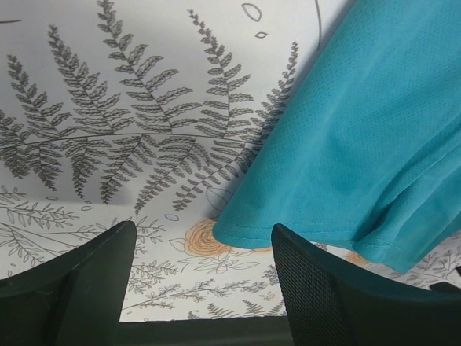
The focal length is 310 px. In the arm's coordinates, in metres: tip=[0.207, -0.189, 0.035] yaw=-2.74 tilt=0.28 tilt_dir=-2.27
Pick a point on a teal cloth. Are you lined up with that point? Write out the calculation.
Teal cloth: pixel (356, 168)
Spot straight below the gripper: (190, 195)
Error right in the image ≈ 0.093 m
Error up in the image ≈ 0.008 m
Image right, in the arm's axes = (cos(yaw), sin(yaw)) = (cos(-2.74), sin(-2.74)) = (-0.920, -0.391)
Image up, in the arm's axes = (-sin(yaw), cos(yaw)) = (0.391, -0.920)
Move = error right × image right + error up × image up = 0.093 × (-0.920, -0.391) + 0.008 × (0.391, -0.920) = (-0.082, -0.044) m
New position = tip + move = (0.207, -0.189) + (-0.082, -0.044) = (0.125, -0.233) m
Distance to move = √((-0.082)² + (-0.044)²) = 0.093 m
Lined up (within 0.02 m)? 0.093 ≥ 0.02, so no
